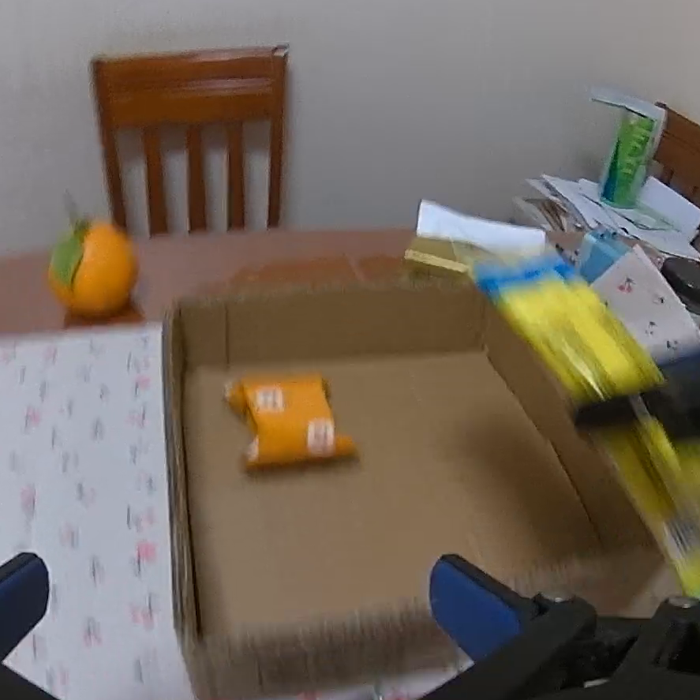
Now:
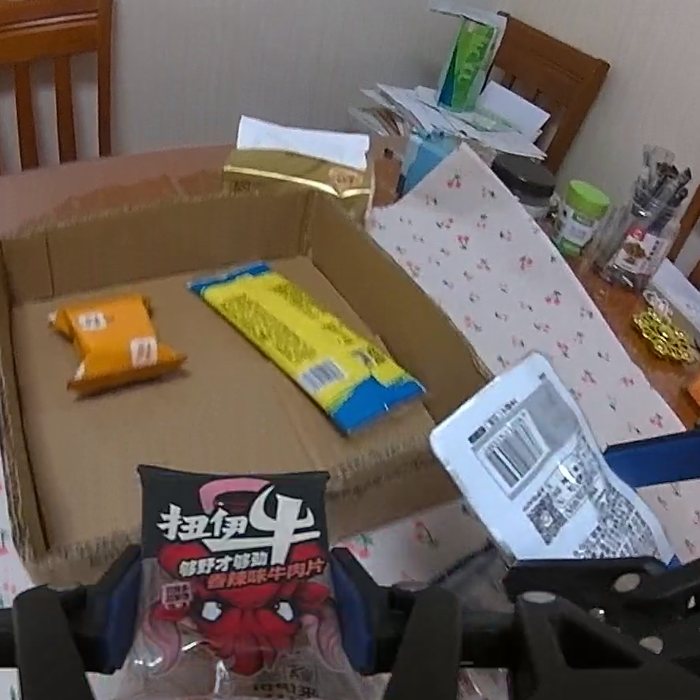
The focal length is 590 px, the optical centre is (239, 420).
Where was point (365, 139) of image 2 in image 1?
[541, 235]
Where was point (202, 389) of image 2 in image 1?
[375, 482]
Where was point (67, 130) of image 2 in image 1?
[237, 196]
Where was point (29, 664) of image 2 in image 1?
on the gripper
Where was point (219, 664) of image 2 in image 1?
out of view
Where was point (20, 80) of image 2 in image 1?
[192, 141]
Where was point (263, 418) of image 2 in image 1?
[432, 519]
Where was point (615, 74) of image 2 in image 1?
out of view
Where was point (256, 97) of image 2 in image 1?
[424, 179]
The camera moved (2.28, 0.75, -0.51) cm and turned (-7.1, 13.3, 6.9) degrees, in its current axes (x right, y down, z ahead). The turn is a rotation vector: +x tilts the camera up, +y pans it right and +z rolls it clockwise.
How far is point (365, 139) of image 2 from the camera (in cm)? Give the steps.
In image 1: (541, 235)
Lens distortion: too large to triangulate
Depth ≈ 53.0 cm
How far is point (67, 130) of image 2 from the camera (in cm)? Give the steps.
In image 1: (237, 196)
Lens distortion: too large to triangulate
Depth ≈ 106.1 cm
